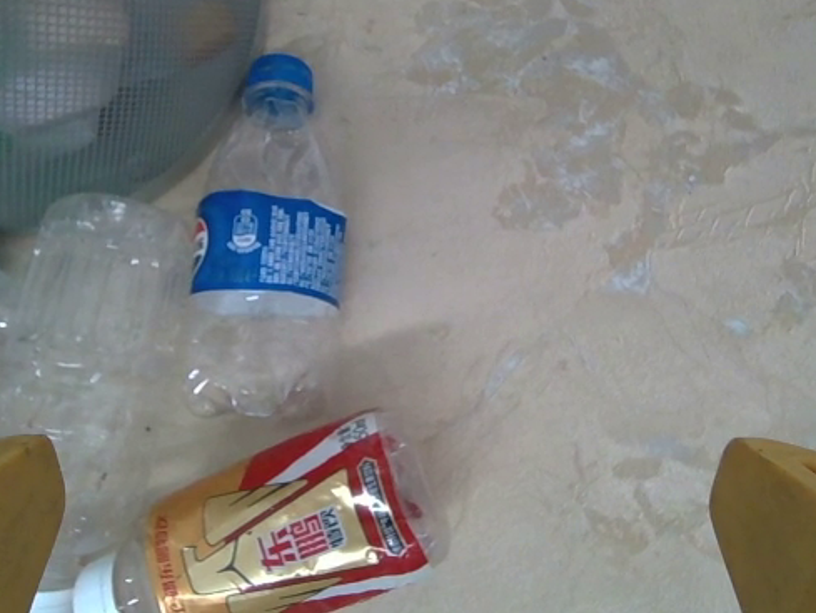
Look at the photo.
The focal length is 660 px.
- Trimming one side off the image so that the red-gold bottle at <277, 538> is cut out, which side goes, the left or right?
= left
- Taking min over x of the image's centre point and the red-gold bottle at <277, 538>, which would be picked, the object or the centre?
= the object
